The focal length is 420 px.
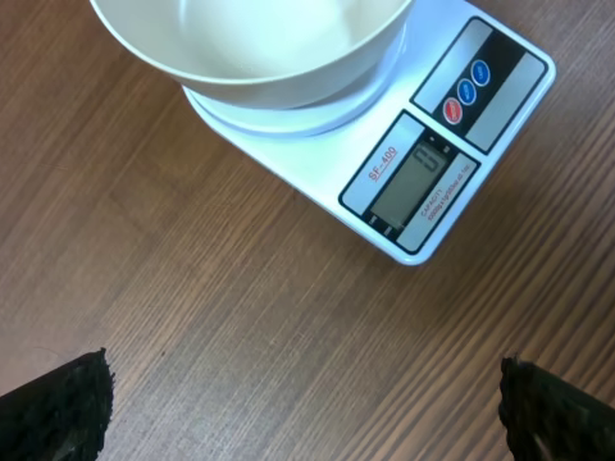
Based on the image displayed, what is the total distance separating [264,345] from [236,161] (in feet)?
0.389

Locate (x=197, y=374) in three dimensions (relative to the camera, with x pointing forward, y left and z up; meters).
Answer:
(0.257, 0.067, -0.089)

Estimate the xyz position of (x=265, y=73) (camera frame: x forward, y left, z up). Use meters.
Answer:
(0.242, 0.024, 0.091)

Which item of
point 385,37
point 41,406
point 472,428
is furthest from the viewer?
point 472,428

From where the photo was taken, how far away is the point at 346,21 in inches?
9.31

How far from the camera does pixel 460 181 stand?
237mm

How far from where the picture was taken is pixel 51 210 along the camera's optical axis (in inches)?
11.33

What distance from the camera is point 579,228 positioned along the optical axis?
0.240 meters

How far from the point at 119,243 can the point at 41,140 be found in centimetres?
10.0

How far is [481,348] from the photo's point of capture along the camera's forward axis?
0.237 m

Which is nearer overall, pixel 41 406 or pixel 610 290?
pixel 41 406

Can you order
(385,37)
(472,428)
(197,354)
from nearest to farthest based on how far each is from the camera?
(385,37) < (472,428) < (197,354)

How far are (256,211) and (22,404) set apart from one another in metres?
0.204

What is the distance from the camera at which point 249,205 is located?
10.60 inches

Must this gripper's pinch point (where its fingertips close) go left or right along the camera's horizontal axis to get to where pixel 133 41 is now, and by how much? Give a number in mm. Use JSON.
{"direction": "left", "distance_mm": 79}

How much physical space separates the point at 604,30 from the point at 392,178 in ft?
0.557

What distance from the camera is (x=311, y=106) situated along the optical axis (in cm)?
23.1

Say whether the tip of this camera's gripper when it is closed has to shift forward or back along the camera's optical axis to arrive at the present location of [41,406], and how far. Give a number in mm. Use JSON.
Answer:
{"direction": "back", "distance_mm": 23}

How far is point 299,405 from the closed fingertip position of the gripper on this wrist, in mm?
166

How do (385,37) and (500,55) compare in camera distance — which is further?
(500,55)

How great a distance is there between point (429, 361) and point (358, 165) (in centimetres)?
12.1

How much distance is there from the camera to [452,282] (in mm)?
245

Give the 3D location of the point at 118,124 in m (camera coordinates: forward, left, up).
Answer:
(0.291, 0.132, 0.074)

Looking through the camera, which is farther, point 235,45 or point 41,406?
point 235,45

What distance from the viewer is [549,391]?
80 mm

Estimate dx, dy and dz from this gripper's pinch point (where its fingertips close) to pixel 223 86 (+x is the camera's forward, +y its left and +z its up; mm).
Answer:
(78, 36, 94)

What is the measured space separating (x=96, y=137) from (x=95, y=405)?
24.9 cm
